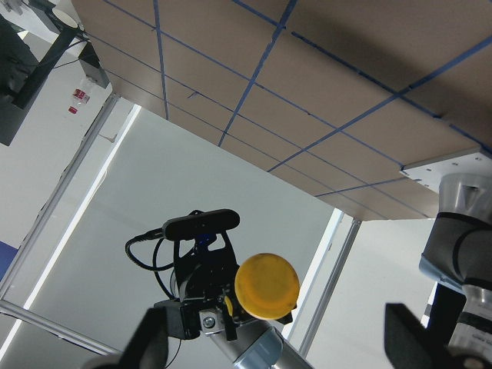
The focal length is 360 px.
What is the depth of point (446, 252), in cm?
71.6
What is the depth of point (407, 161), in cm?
85.9
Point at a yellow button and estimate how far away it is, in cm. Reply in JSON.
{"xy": [267, 280], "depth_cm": 21.4}
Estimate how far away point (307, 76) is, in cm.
70.9
